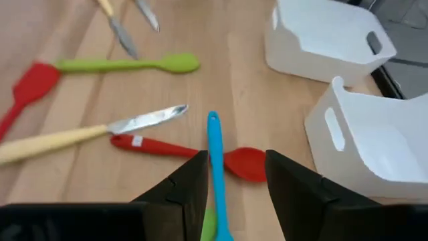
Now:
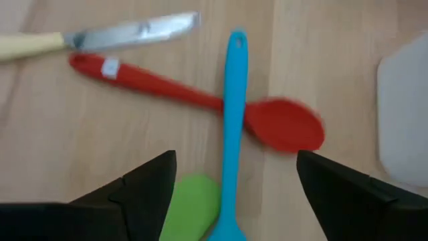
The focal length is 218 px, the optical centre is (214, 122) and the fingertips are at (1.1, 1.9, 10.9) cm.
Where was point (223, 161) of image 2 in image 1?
[214, 191]
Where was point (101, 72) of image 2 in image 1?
[131, 144]
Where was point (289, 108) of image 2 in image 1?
[253, 152]
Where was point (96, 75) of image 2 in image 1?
[128, 147]
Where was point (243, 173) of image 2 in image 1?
[229, 201]
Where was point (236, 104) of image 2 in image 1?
[217, 154]
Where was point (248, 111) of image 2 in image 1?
[225, 157]
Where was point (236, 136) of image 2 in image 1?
[220, 173]
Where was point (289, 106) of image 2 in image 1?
[252, 151]
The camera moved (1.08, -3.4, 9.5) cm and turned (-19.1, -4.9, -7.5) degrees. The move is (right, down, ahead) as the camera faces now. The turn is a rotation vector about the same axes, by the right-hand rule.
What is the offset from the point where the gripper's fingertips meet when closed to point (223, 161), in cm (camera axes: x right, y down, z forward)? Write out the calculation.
Match in image 1: (214, 191)
Lens distortion: small
Without the rotation = (214, 191) rotated by (19.1, 4.9, 7.5) degrees = (228, 117)
Disparity in y = 117 - 161 = -44 px
Pixels from centre = 117 - 122 = -5 px
Depth = (focal length · move down - pixels from centre · move ahead) / disparity = (218 · (-3.4) - (-5) · 9.5) / (-44) = (-741.2 - (-47.5)) / (-44) = -693.7 / (-44) = 15.8 cm
Right of the camera = (x - centre x) · depth / focal length = (223 - 214) · 15.8 / 218 = 0.7 cm
Down from the camera = (y - centre y) · depth / focal length = (161 - 122) · 15.8 / 218 = 2.8 cm
From the fingertips = (right, down, depth) - fingertips = (0.7, 2.8, 15.8) - (1.1, 1.9, 10.9) = (-0.4, 0.9, 4.9) cm
Between the fingers? no
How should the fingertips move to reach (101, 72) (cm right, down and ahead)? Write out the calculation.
Match in image 1: (131, 144)
Lens distortion: small
Without the rotation = (131, 144) rotated by (19.1, 4.9, 7.5) degrees = (152, 61)
Disparity in x = 152 - 101 = 51 px
Pixels from centre = 152 - 214 = -62 px
Depth = (focal length · move right - pixels from centre · move ahead) / disparity = (218 · 1.08 - (-62) · 9.5) / 51 = (235.44 - (-589)) / 51 = 824.44 / 51 = 16.2 cm
Right of the camera = (x - centre x) · depth / focal length = (101 - 214) · 16.2 / 218 = -8.4 cm
Down from the camera = (y - centre y) · depth / focal length = (72 - 122) · 16.2 / 218 = -3.7 cm
From the fingertips = (right, down, depth) - fingertips = (-8.4, -3.7, 16.2) - (1.1, 1.9, 10.9) = (-9.5, -5.6, 5.3) cm
Between the fingers? no
